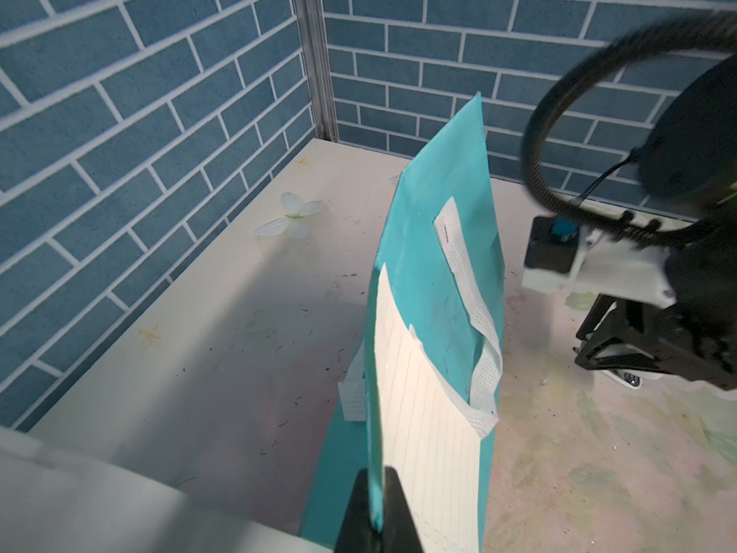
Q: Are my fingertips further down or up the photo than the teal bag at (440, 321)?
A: The fingertips are further down in the photo.
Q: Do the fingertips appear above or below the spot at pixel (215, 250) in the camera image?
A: In the camera image, the fingertips are below the spot at pixel (215, 250).
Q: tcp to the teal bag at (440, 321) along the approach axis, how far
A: Approximately 91 mm.
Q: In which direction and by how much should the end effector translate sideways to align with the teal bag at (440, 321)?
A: Close to 37 mm to the right.
